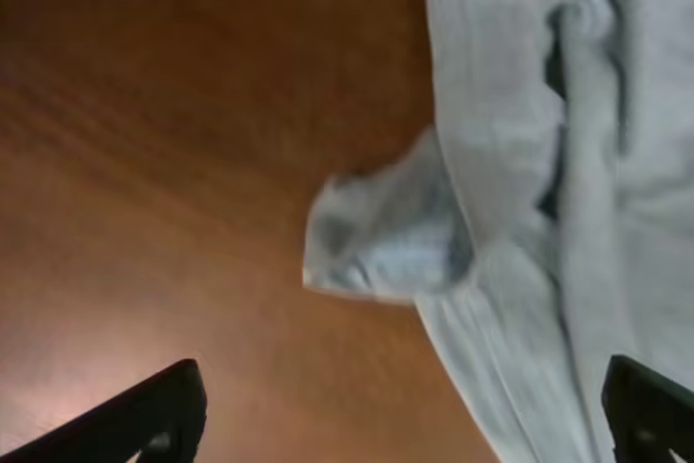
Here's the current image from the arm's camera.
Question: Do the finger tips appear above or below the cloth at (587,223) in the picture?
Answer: The finger tips appear below the cloth at (587,223) in the picture.

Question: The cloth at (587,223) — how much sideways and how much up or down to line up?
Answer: Slide 0.067 m to the right and 0.008 m up.

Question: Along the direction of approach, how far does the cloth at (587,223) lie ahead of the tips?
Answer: About 0.068 m along the axis.

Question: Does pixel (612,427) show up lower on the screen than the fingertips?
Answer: Yes.

